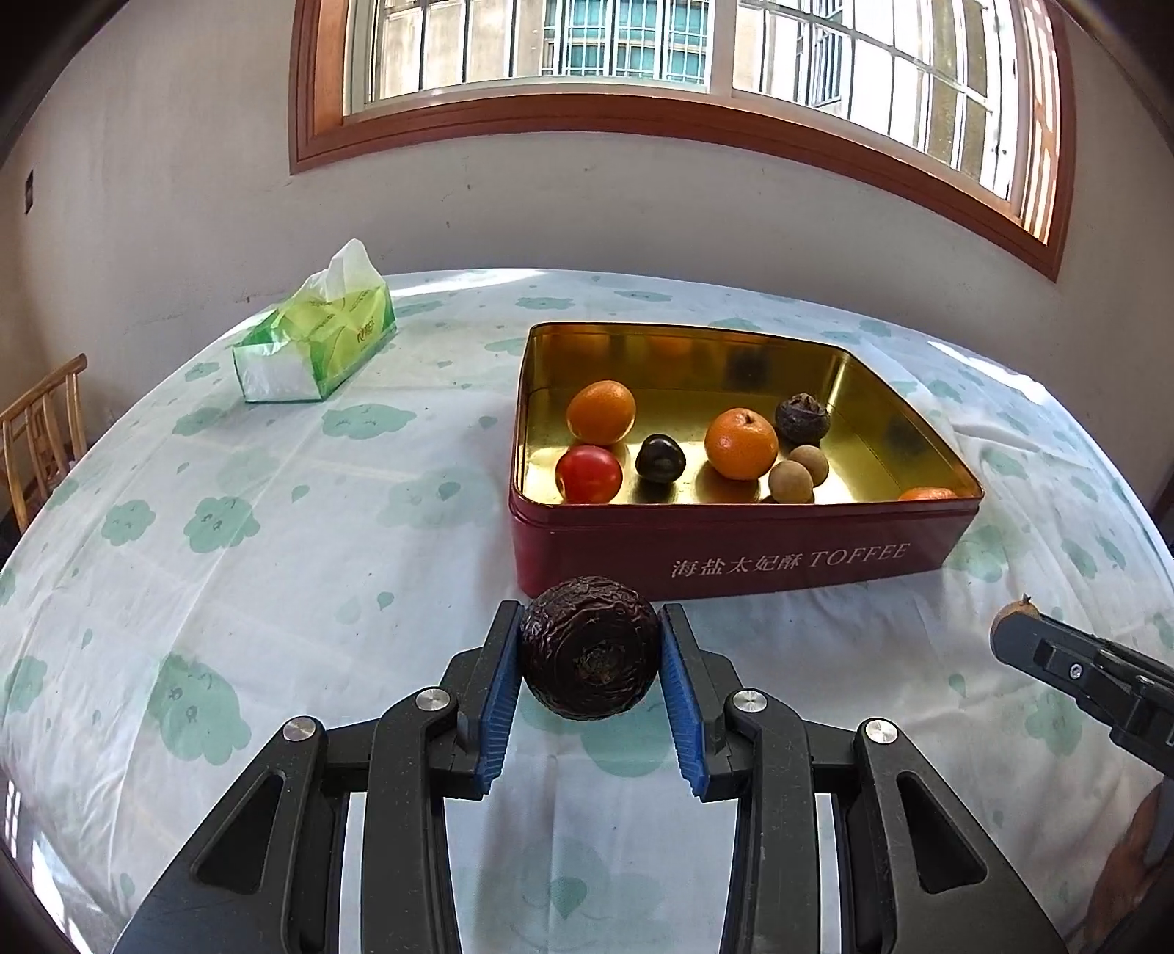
Prompt: If the gripper were directly over the red tomato seen at [589, 475] but should be over the green tissue pack, which way should it shift to correct the error, left or right?
Response: left

Prompt: In a camera coordinate system whose z axis points into the scene, would the red tomato seen at [589, 475] sit at a higher z than the dark wrinkled round fruit seen at [591, 646]?
Response: yes

Prompt: If this camera image were flipped horizontally once, which side of the red tomato seen at [589, 475] would the green tissue pack be on: right or left?
Response: right

Prompt: Measuring in pixels up from the bottom edge of the photo, is the red tomato seen at [589, 475] at a lesser height than the dark wrinkled round fruit seen at [591, 646]?
Response: no

